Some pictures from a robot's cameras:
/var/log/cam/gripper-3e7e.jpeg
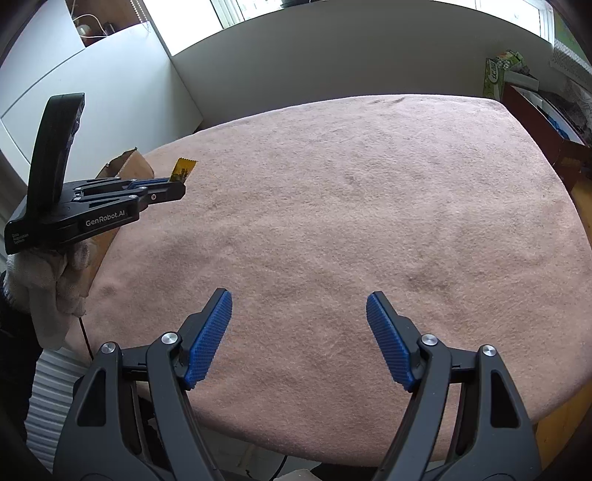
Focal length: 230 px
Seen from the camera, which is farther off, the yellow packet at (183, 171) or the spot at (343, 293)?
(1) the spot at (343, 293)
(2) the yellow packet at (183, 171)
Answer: 2
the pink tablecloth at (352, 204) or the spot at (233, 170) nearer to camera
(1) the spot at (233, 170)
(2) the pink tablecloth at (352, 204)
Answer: 2
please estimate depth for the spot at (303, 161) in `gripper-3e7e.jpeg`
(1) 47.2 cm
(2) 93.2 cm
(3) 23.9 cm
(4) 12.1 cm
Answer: 3
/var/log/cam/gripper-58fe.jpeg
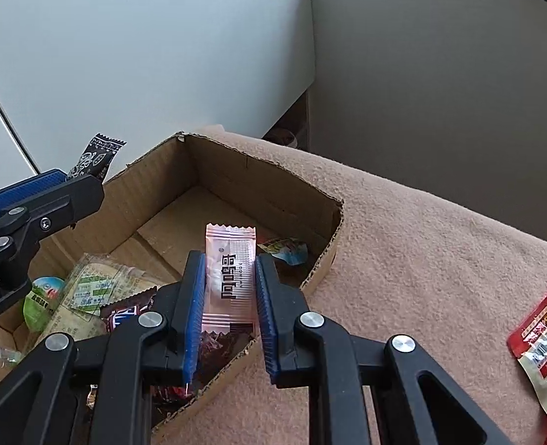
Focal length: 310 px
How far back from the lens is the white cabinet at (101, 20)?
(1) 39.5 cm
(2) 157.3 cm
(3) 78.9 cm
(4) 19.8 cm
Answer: 4
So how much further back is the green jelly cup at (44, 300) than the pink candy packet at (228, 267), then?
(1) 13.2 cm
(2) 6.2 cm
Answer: 2
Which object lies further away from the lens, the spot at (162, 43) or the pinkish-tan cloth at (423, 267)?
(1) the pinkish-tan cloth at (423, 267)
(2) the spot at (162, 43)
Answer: 2
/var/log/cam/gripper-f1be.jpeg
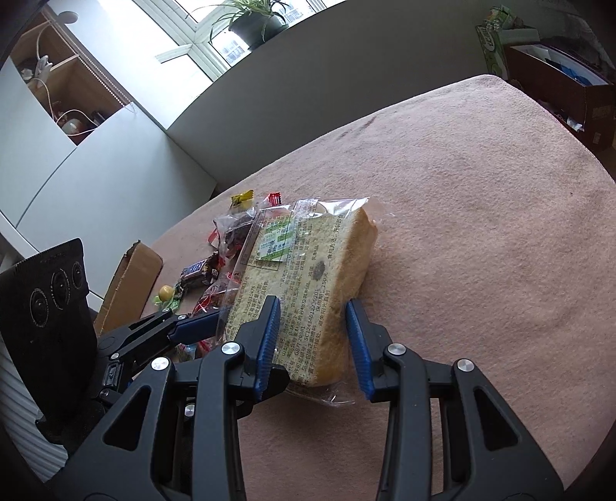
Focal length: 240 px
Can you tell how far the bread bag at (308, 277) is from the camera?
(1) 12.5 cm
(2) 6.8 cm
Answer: 1
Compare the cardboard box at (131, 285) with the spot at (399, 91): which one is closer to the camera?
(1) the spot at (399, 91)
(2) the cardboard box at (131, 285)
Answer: 2
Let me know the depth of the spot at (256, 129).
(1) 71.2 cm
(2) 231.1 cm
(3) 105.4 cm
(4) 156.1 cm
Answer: 1
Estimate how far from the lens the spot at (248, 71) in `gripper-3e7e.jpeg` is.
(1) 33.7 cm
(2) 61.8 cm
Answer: 2
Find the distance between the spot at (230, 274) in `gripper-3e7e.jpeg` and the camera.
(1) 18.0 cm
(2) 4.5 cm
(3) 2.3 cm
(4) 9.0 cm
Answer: 1
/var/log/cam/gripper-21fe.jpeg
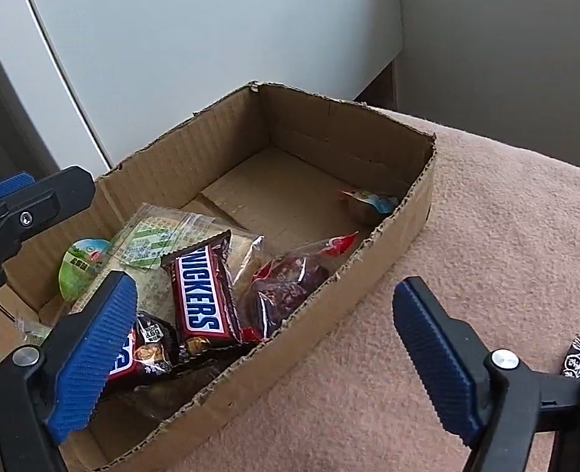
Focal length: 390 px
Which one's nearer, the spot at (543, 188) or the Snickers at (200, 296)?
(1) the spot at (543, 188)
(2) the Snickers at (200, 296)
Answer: 2
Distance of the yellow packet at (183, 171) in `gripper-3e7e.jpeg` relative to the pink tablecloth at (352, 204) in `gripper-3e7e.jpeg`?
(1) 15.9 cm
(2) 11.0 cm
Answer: 1
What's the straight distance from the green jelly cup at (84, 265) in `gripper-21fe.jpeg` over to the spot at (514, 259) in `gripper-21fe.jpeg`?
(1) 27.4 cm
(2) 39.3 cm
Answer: 1
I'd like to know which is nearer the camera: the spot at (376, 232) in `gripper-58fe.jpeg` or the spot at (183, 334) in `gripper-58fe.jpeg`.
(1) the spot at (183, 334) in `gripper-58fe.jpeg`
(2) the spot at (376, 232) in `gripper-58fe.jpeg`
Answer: 1
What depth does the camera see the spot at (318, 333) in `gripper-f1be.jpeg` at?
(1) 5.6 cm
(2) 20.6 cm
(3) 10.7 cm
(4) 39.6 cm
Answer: 3
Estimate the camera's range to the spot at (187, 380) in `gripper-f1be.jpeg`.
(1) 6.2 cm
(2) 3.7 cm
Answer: 1
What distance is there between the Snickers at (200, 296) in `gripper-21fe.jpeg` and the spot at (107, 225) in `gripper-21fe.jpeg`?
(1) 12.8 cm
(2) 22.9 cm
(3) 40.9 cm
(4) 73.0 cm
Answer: 1
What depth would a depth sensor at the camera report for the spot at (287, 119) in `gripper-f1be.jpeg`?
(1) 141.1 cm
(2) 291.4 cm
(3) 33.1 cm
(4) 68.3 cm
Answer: 4
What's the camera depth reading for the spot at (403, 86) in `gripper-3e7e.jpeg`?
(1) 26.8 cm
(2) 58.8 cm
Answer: 2
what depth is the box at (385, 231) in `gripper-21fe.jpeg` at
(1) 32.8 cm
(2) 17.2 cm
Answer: 2
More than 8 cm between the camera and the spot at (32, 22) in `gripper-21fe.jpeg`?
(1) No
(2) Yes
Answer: 2
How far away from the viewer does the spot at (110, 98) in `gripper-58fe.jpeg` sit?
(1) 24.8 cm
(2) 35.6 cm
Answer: 1
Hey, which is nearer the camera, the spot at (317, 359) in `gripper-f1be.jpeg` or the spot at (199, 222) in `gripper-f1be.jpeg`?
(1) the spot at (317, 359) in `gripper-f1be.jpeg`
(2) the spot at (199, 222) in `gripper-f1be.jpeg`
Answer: 1
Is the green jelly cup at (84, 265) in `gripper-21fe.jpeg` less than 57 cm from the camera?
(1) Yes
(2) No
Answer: 1
